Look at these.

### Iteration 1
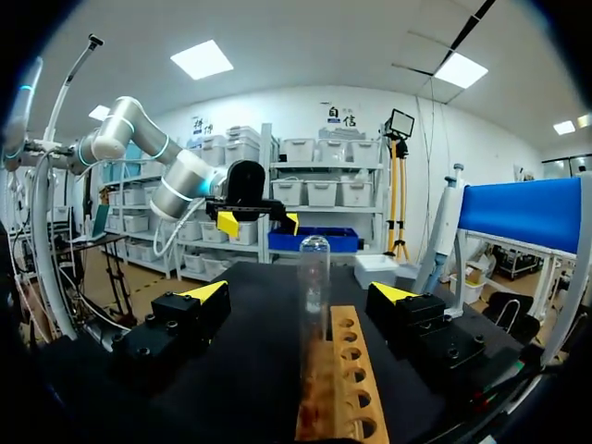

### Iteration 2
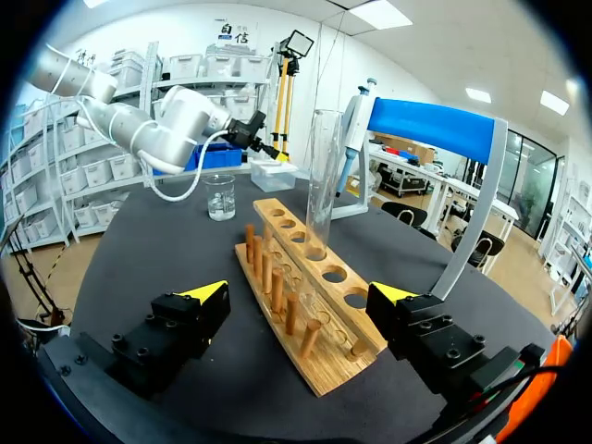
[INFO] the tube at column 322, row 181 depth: 0.14 m
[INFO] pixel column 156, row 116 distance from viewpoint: 1.11 m
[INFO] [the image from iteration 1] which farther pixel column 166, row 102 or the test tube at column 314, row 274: Pixel column 166, row 102
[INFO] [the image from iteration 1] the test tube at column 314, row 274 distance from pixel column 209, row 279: 2.25 m
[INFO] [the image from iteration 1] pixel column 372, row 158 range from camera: 1.74 m
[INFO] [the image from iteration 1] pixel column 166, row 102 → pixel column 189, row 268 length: 2.64 m
